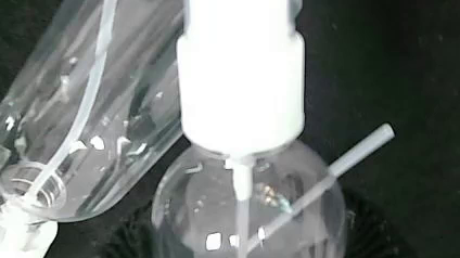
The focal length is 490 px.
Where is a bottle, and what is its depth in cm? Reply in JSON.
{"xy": [85, 120], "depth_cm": 15.0}
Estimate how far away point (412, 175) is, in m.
0.153
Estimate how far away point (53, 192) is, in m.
0.162
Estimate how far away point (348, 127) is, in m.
0.147
